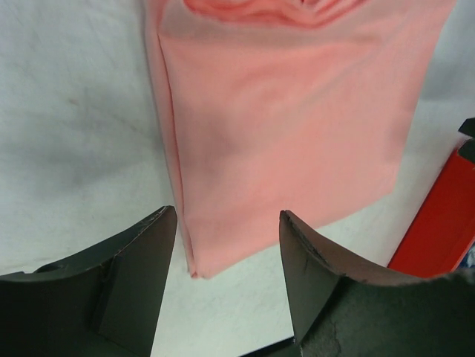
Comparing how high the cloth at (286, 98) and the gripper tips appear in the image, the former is higher.
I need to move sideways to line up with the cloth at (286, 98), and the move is 0.039 m to the right.
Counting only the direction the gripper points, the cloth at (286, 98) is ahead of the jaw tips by 0.097 m.
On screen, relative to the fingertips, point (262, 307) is lower.
